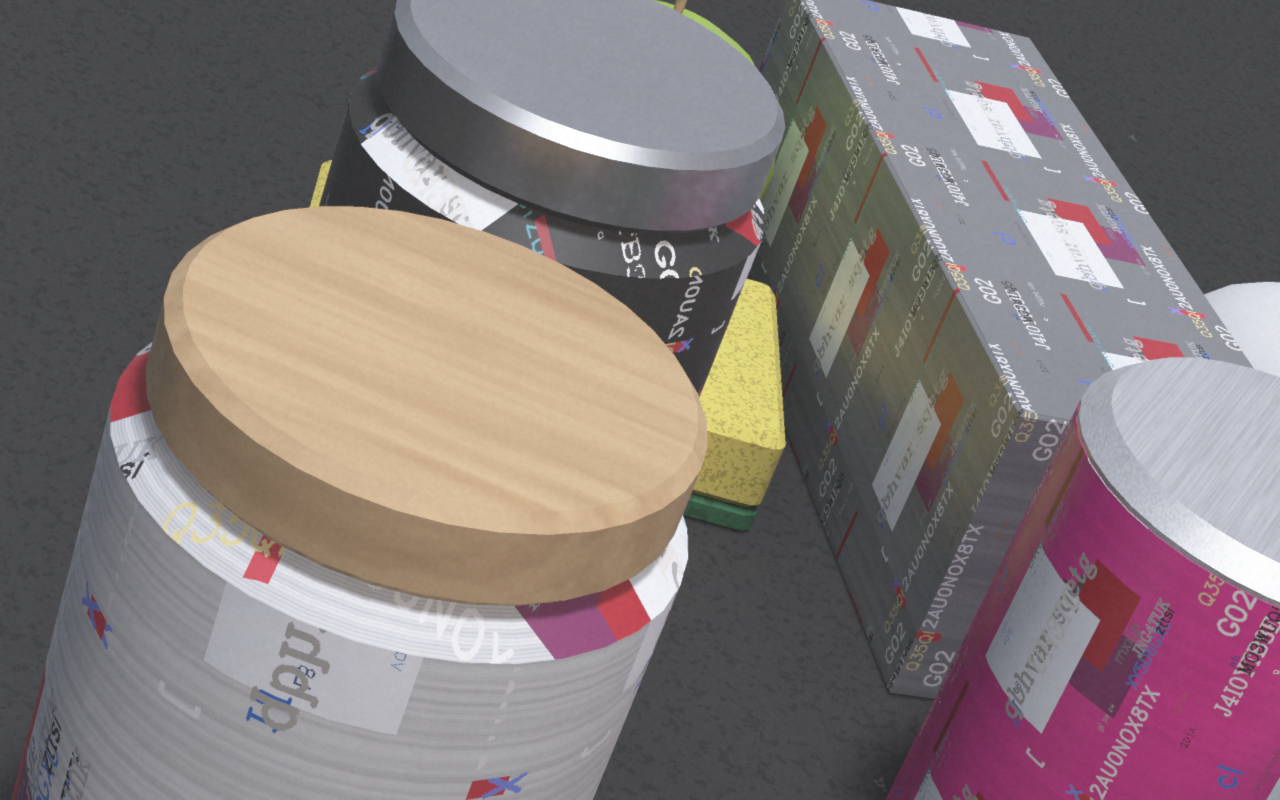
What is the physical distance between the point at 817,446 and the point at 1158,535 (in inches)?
7.46

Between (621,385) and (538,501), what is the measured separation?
0.114 feet

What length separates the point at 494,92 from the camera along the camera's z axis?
1.258 ft

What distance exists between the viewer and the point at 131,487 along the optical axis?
32.0 centimetres

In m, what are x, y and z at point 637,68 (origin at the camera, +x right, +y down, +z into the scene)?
(0.000, -0.054, 0.408)

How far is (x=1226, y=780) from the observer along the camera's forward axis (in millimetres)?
403

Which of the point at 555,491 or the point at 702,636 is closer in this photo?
the point at 555,491

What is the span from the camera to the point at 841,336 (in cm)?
57.5

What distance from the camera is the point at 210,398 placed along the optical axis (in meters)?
0.309

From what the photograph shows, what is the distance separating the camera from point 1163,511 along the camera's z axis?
395 mm

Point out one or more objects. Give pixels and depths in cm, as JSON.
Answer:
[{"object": "box", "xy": [945, 300], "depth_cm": 52.6}]

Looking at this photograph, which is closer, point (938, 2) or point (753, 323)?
point (753, 323)

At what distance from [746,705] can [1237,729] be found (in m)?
0.128

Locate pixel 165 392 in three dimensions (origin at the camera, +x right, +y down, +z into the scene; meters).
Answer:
(-0.060, -0.001, 0.318)

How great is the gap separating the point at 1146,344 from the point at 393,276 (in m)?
0.232

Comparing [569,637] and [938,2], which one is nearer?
[569,637]

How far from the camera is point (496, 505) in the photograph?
0.306 metres

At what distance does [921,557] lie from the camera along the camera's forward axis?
517 millimetres
